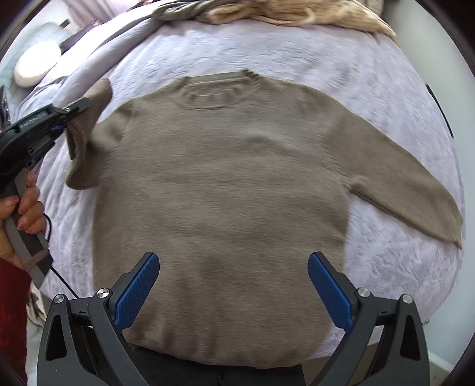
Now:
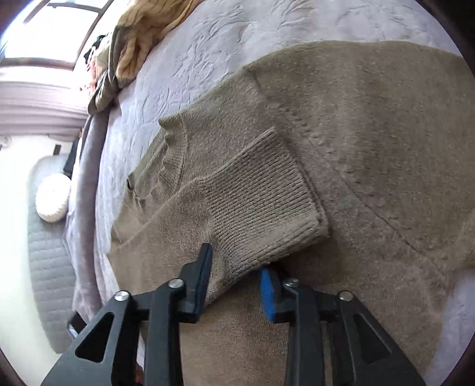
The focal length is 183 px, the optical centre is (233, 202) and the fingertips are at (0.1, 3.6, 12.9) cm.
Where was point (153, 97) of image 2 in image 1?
[239, 52]
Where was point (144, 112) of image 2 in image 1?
[224, 53]
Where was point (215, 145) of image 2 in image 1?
[271, 100]
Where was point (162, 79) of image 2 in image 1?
[251, 49]
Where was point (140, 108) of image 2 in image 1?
[221, 49]
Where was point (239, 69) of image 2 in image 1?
[300, 84]
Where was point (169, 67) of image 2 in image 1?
[261, 48]
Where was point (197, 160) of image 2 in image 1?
[257, 100]
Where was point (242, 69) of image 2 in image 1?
[302, 85]
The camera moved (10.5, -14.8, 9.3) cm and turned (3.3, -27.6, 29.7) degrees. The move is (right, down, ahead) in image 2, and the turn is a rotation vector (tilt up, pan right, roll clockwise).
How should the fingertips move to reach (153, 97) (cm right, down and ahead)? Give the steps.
Same point in image 1: (239, 52)
Lens distortion: too large to triangulate
Depth by eye ≈ 20.5 cm
Right of the camera ≈ -11.0 cm
Down from the camera ≈ -14.5 cm
Offset = (right, down, depth) - fingertips = (-11.0, -14.5, 20.5) - (0.1, 3.6, 12.9) = (-11.1, -18.1, 7.6) cm
Would closing now pinch that exact spot? no
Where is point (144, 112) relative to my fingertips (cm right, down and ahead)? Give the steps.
Same point in image 1: (224, 53)
Lens distortion: too large to triangulate
Depth by eye ≈ 22.2 cm
Right of the camera ≈ -13.1 cm
Down from the camera ≈ -13.3 cm
Offset = (right, down, depth) - fingertips = (-13.1, -13.3, 22.2) - (0.1, 3.6, 12.9) = (-13.2, -16.9, 9.3) cm
Would closing now pinch that exact spot? no
